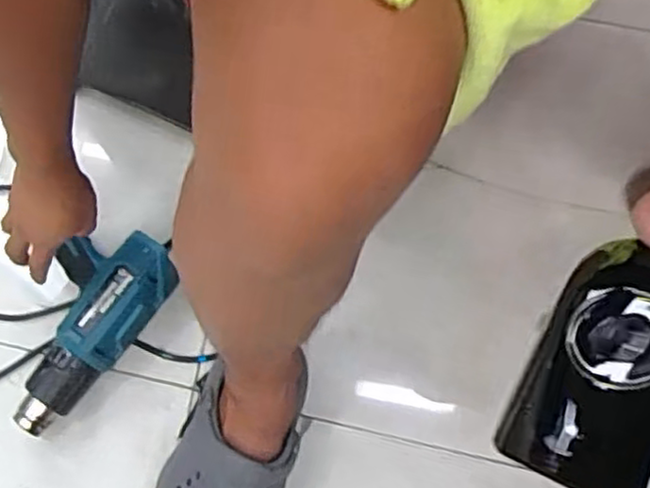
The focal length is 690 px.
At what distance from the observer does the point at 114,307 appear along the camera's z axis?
2.161 feet

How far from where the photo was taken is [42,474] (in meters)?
0.66

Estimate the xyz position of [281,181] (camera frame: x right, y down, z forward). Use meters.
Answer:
(-0.021, -0.027, 0.301)

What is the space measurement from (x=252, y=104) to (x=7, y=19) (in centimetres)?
18.6

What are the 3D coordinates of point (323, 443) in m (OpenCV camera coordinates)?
(-0.009, 0.205, 0.727)

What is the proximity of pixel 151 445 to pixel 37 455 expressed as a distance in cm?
11.8

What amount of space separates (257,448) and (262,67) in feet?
1.35

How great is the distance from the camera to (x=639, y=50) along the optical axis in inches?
40.85

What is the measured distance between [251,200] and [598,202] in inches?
27.15

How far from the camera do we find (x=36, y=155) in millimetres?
507

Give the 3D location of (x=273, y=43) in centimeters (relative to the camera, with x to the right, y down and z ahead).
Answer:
(-2.5, -8.4, 29.6)

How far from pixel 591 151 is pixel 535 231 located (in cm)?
15.2

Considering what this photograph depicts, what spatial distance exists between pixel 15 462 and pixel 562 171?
2.362 ft

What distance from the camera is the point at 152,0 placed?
631 mm

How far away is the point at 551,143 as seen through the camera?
3.116ft

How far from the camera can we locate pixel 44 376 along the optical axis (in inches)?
25.43

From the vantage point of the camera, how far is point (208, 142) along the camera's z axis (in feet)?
1.04

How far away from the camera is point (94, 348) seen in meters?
0.65
